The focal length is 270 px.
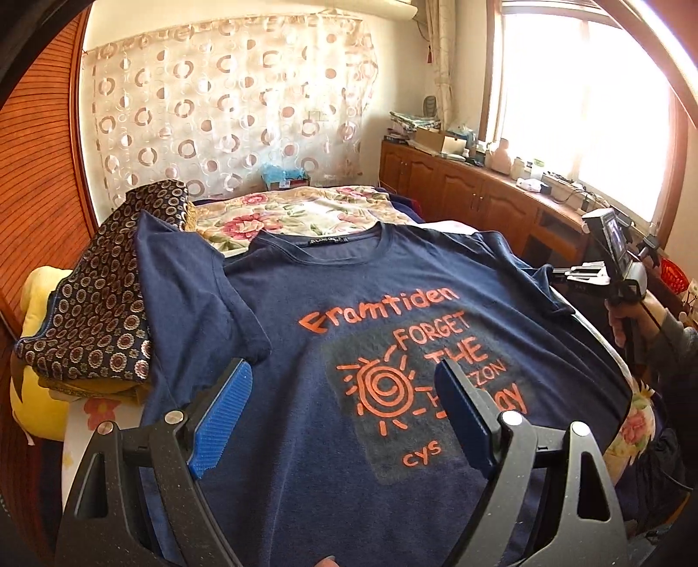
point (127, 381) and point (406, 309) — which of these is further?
point (406, 309)

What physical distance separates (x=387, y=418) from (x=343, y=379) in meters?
0.05

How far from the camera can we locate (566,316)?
26.4 cm

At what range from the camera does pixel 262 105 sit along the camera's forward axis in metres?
1.48

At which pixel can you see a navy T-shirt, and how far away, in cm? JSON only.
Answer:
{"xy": [305, 349], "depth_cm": 23.7}

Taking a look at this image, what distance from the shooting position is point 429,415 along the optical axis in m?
0.19

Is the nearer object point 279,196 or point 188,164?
point 279,196

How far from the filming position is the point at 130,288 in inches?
7.81

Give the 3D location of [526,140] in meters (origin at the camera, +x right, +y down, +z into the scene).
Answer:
(1.208, -1.008, 1.250)

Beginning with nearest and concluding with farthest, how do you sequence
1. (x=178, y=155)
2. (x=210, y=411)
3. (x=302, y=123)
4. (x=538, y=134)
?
(x=210, y=411) < (x=538, y=134) < (x=178, y=155) < (x=302, y=123)

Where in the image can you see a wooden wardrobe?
[39, 217]

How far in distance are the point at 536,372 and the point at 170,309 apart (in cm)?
36.0

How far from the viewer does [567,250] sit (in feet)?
2.91

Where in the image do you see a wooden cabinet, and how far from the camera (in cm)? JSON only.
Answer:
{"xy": [474, 189], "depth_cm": 130.6}

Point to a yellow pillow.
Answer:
(34, 384)

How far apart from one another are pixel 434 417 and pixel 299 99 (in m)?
2.04

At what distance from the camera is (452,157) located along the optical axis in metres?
1.45

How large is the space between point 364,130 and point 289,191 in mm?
1061

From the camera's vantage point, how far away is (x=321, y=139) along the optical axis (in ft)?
5.84

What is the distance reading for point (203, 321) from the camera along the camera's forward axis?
23.1cm

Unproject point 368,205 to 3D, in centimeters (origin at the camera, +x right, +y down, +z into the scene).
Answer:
(12.4, -42.0, 122.5)
